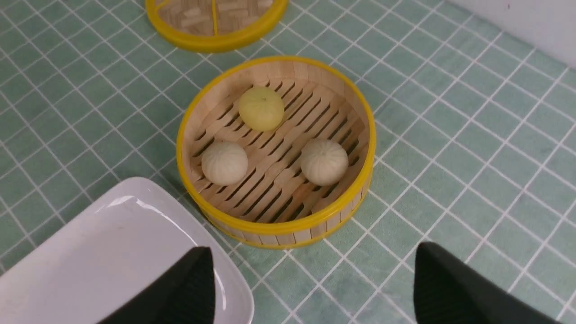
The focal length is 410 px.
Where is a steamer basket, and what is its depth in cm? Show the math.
Location: (276, 212)
Endpoints: (177, 152), (374, 152)
Span in pixels = 374 - 177 = 197 px
True span: about 21.8 cm
Depth = focal length * true span / span in pixels = 410 * 21.8 / 197 = 45.4 cm
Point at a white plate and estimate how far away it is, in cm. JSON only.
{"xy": [105, 257], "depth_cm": 46.8}
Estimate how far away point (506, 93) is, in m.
0.532
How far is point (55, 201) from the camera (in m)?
0.513
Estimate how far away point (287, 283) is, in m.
0.443
